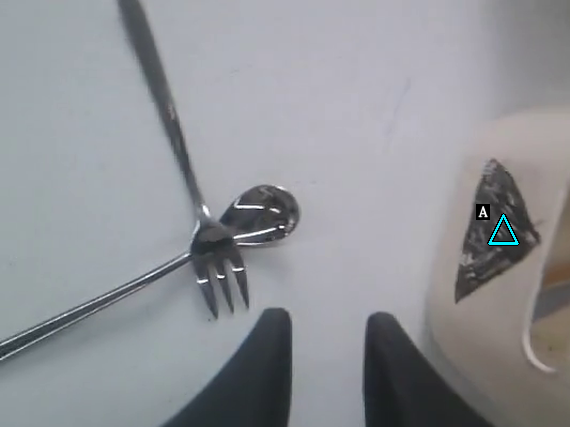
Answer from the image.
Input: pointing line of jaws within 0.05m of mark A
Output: No.
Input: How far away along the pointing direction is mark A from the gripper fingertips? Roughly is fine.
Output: 0.13m.
